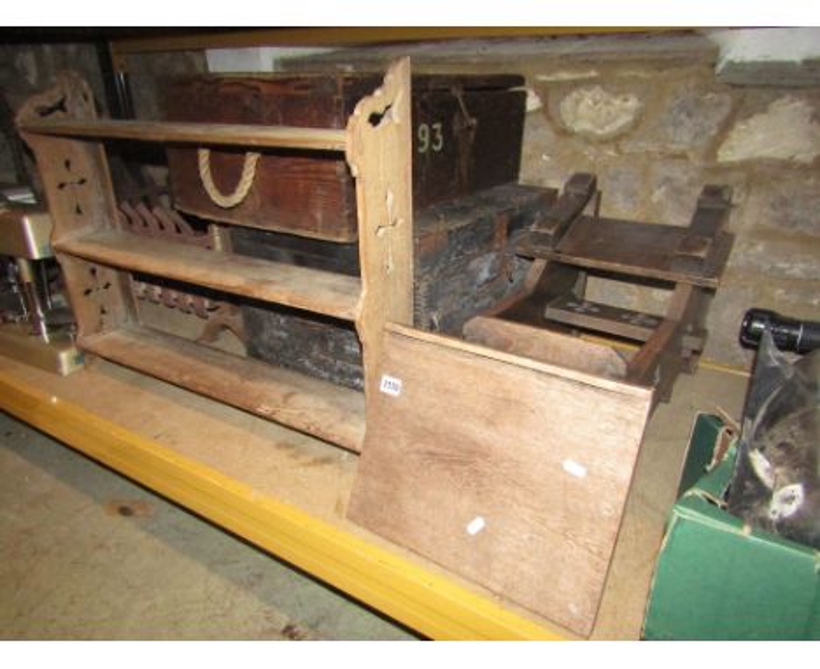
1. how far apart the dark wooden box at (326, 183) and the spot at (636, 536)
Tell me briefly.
Around 0.99 m, point to point.
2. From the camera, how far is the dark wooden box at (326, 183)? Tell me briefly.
I'd say 1.47 m.
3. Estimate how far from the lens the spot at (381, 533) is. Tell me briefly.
It's roughly 1.39 m from the lens.
